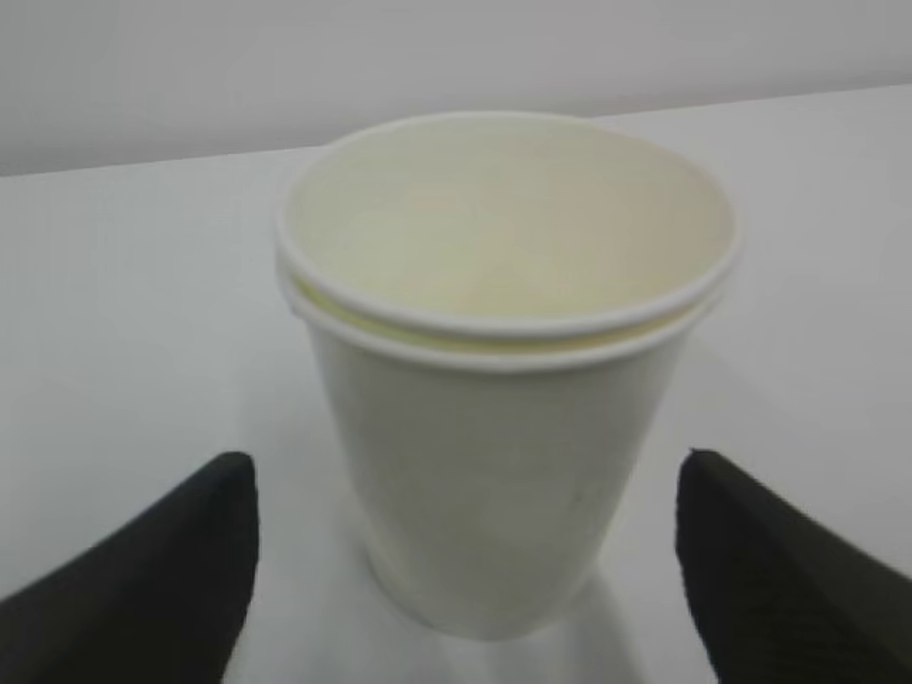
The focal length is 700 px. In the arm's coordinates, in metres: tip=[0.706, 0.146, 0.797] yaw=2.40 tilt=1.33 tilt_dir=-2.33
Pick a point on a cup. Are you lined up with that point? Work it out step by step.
Cup: pixel (499, 277)
Where the gripper would land if lowered vertically: (460, 582)
Error right in the image ≈ 0.006 m
Error up in the image ≈ 0.049 m
Image right, in the arm's axes = (cos(yaw), sin(yaw)) = (cos(2.40), sin(2.40)) = (-0.737, 0.675)
Image up, in the arm's axes = (-sin(yaw), cos(yaw)) = (-0.675, -0.737)
Move = error right * image right + error up * image up = 0.006 * (-0.737, 0.675) + 0.049 * (-0.675, -0.737) = (-0.037, -0.032) m
New position = tip + move = (0.706, 0.146) + (-0.037, -0.032) = (0.669, 0.114) m
Length of the move = sqrt((-0.037)^2 + (-0.032)^2) = 0.049 m
Lined up (within 0.02 m)? 0.049 >= 0.02, so no
